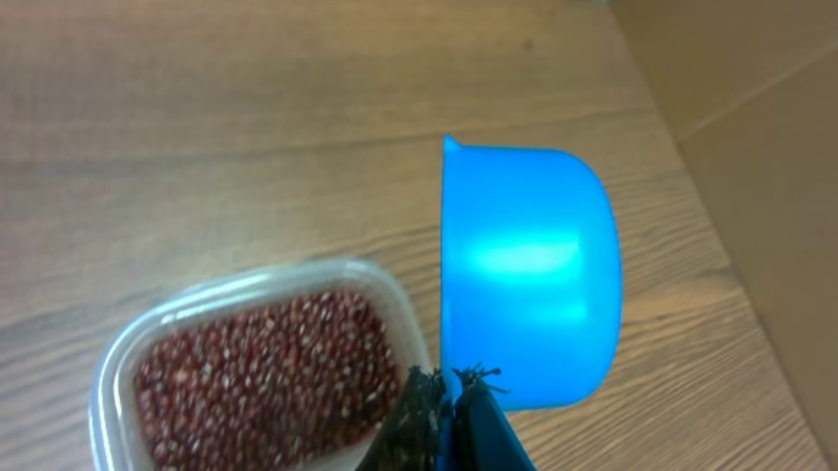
* **estimated width of the small blue scoop near [530, 275] (cm):** 5
* **the small blue scoop near [530, 275] depth value (cm):** 11
* **longest side of the small blue scoop near [530, 275] (cm):** 7
